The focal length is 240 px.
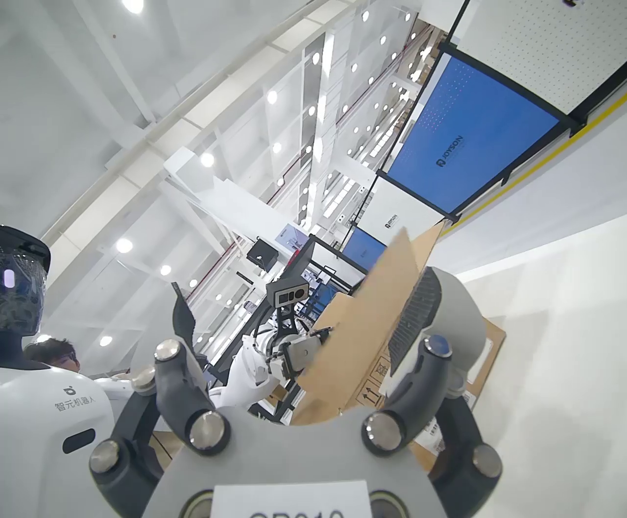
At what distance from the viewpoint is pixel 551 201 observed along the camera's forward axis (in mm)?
1354

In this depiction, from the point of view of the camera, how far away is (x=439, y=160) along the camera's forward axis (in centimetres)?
232.4

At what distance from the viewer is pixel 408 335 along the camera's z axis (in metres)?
0.084

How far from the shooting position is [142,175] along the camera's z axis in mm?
3482

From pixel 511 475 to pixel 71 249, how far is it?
468.9cm

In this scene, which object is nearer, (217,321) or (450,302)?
(450,302)

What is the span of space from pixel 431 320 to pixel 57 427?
511 mm

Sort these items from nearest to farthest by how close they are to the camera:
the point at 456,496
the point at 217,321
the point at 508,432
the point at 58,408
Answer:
1. the point at 456,496
2. the point at 508,432
3. the point at 58,408
4. the point at 217,321

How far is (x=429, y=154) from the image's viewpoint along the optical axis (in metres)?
2.334

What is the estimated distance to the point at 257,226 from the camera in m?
3.965

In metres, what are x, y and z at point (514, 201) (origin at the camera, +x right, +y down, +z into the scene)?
(1.674, -0.419, 1.779)

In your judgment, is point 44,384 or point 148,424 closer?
point 148,424

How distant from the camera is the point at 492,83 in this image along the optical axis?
1600 mm

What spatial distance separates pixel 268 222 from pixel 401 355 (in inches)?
156.70

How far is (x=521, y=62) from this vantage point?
4.640ft

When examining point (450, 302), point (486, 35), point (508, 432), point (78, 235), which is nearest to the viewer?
point (450, 302)

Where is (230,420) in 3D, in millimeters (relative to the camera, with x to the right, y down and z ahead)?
(-19, 43, 61)

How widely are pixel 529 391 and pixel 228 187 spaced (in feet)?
14.170

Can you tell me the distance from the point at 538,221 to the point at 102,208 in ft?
15.985

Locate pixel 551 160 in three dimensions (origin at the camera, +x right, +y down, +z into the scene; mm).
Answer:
(1856, -704, 1606)

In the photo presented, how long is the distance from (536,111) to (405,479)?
2.543m

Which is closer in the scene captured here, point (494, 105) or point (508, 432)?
point (508, 432)

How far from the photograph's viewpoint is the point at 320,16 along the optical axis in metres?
3.741
